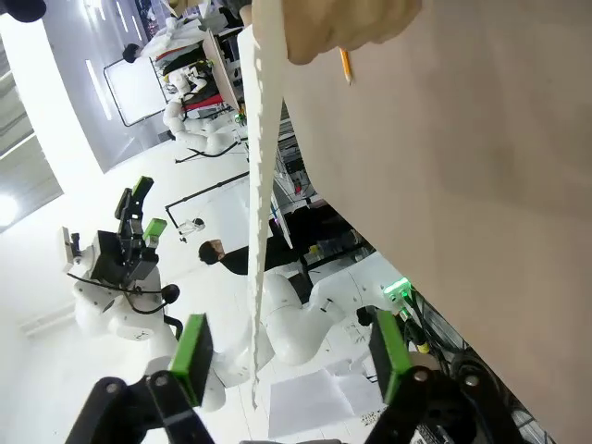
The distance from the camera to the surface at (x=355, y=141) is 0.47 m.
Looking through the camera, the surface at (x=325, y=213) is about 3.35 m away.
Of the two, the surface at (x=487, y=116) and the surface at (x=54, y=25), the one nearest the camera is the surface at (x=487, y=116).
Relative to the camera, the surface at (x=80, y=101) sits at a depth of 3.20 m.
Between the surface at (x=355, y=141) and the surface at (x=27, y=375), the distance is 4.38 m.
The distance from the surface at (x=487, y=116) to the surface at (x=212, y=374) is 0.90 m.
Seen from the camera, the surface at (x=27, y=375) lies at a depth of 2.76 m.
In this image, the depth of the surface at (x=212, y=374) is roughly 0.86 m.
